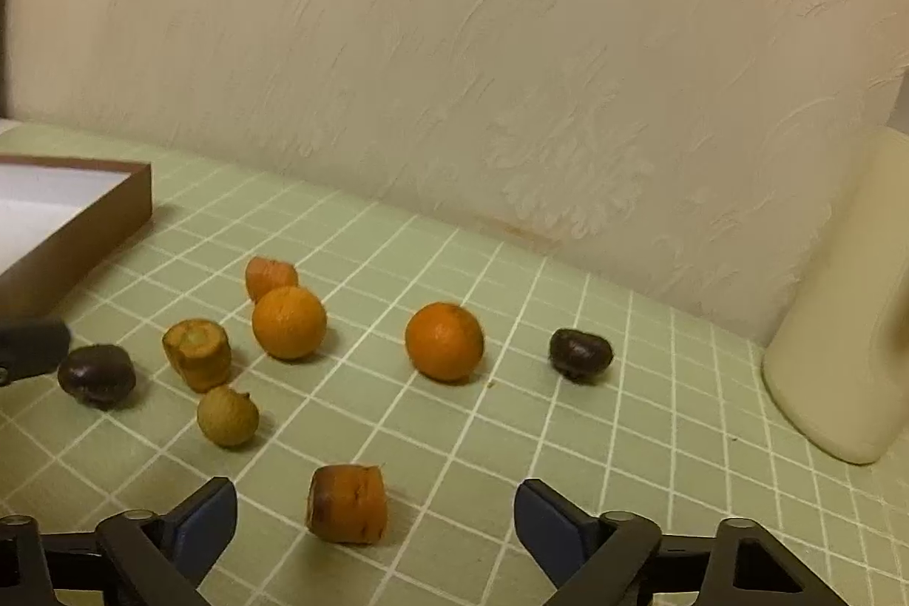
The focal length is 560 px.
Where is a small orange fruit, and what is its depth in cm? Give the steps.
Pixel: (444, 335)
Opposite edges: (410, 319), (478, 364)
Size in the image = √((478 − 410)² + (364 − 319)²) = 82 px
Physical size ≈ 4.3 cm
Depth = focal length × physical size ÷ size in the image = 560 × 4.3 ÷ 82 = 29.4 cm
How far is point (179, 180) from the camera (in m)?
0.47
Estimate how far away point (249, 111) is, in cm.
51.3
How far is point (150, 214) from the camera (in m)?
0.41
